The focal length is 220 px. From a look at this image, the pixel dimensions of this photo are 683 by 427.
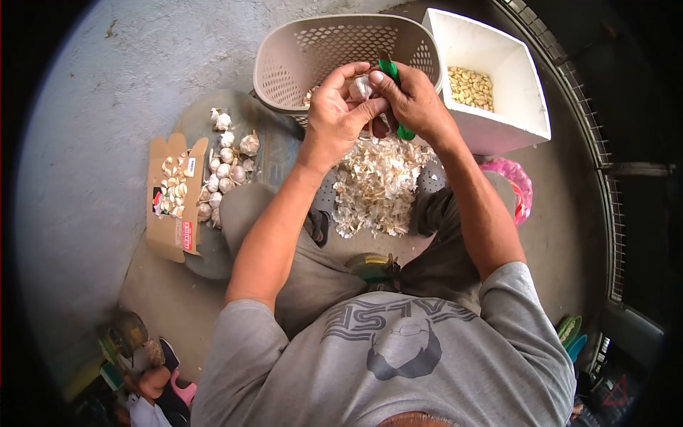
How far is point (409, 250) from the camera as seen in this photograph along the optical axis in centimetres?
84.7

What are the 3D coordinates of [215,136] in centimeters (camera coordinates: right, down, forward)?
(-38.8, -25.4, 50.8)

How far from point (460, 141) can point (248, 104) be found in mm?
556

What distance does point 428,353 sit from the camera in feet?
0.713

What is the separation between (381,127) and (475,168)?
14.1 cm

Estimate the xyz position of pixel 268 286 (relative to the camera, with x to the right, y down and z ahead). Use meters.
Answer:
(-0.125, 0.095, 0.309)

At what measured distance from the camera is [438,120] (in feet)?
0.736

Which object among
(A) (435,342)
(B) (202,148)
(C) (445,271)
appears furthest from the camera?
(B) (202,148)

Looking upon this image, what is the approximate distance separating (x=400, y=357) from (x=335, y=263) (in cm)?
26.1

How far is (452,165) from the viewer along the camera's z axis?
0.263 m

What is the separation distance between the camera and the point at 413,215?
2.703 ft

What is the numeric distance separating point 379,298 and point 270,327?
0.669 feet

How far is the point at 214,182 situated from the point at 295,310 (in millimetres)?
395

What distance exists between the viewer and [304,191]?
281 millimetres

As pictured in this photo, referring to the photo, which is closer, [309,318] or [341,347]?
[341,347]

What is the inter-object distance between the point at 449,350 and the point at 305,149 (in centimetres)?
30.5

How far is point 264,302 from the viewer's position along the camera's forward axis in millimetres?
314

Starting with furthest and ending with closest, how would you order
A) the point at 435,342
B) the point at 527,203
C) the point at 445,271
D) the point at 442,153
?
the point at 527,203 → the point at 445,271 → the point at 442,153 → the point at 435,342

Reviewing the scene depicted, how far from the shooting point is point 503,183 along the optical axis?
1.053 feet

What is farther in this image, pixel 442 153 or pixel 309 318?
pixel 309 318

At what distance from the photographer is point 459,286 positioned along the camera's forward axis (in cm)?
36.2

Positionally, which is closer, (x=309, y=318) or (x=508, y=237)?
(x=508, y=237)

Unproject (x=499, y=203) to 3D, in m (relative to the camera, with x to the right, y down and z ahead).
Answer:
(0.220, -0.031, 0.264)
